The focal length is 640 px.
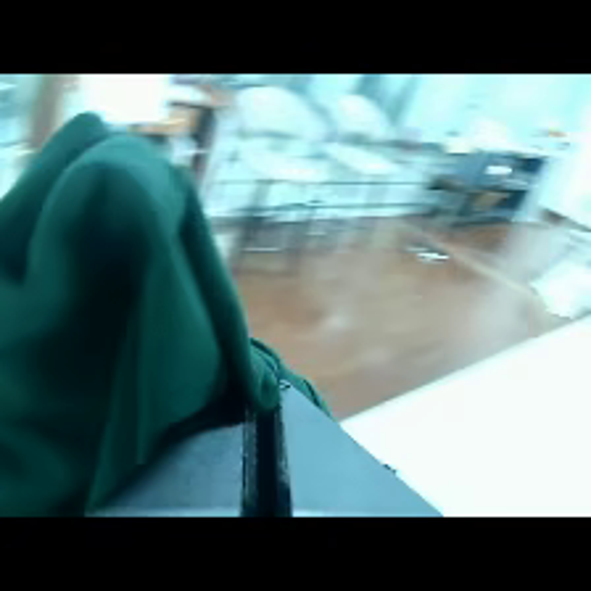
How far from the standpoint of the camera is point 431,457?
1270mm

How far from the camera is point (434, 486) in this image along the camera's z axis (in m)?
1.19

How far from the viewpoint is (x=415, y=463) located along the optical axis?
123.9 centimetres

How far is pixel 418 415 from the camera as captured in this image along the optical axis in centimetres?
139.0

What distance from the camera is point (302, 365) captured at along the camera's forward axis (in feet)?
8.81

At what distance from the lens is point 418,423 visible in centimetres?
136.4

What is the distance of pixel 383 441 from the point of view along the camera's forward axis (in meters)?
1.27

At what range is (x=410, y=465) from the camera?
1.23 metres
